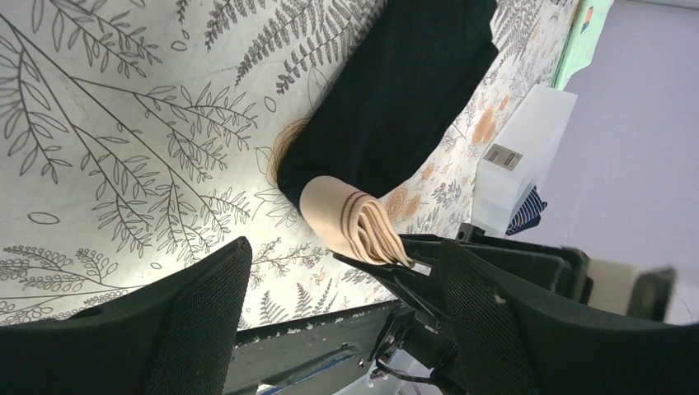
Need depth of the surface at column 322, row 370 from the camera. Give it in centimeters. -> 35.7
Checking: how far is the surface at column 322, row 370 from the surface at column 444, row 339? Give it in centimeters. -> 21.2
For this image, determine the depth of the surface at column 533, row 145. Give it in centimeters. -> 45.5
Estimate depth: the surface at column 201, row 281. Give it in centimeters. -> 10.0
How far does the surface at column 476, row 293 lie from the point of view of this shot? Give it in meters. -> 0.106
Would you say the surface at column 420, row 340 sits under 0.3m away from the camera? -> No.
